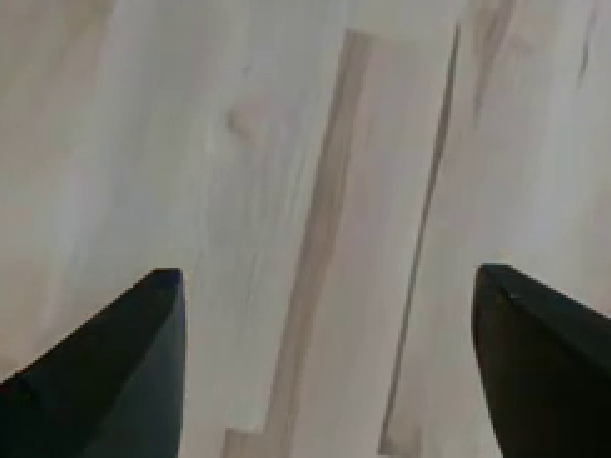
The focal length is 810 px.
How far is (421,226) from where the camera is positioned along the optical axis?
0.317 metres

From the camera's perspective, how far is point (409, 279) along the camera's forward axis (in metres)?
0.315

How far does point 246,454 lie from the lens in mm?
300

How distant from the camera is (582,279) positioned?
33.1 cm

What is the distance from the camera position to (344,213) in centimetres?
31.0

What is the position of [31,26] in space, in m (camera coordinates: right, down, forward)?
(-0.099, -0.073, 0.286)

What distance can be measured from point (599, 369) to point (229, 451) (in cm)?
23.5

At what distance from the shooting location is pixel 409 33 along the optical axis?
0.318m

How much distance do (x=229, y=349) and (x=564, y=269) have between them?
0.136 metres

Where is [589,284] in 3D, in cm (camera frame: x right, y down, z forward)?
(11.2, 2.1, 33.2)

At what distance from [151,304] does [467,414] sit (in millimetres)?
245

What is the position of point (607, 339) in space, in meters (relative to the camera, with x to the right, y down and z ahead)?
(0.031, 0.011, 0.087)

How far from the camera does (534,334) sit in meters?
0.094

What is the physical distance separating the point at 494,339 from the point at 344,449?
21.1cm

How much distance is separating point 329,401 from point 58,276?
108 mm

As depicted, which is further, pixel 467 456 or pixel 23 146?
pixel 467 456

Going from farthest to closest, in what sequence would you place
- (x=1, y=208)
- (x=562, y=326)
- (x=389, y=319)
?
(x=389, y=319), (x=1, y=208), (x=562, y=326)

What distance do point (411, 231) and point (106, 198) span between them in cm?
11.5

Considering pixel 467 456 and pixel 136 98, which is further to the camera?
pixel 467 456

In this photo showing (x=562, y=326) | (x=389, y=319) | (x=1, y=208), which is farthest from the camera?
(x=389, y=319)

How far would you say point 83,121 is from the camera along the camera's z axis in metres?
0.290

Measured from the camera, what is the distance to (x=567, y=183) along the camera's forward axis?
0.331 meters

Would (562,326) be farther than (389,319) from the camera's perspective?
No
